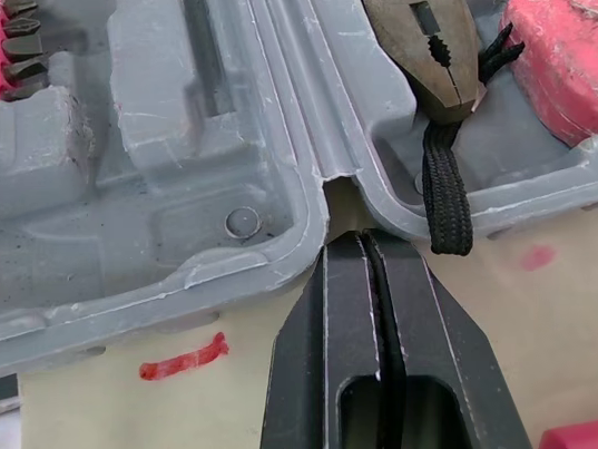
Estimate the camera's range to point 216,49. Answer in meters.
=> 0.112 m
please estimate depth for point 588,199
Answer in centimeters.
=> 8.8 cm
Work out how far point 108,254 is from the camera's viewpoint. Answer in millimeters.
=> 101 mm
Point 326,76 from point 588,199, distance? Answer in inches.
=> 2.5 in
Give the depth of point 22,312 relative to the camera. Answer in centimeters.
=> 8.1 cm
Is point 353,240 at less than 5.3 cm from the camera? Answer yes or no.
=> no
